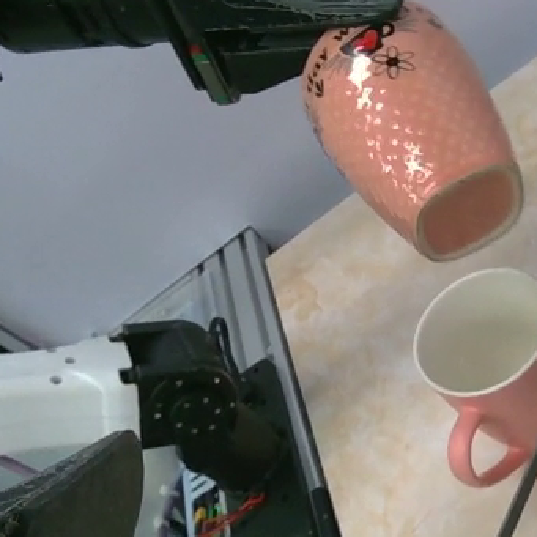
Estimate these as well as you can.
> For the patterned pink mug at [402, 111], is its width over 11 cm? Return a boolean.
False
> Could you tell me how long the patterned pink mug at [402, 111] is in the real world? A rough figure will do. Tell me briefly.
That's around 9 cm.
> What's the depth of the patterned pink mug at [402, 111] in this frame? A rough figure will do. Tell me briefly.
Approximately 24 cm.
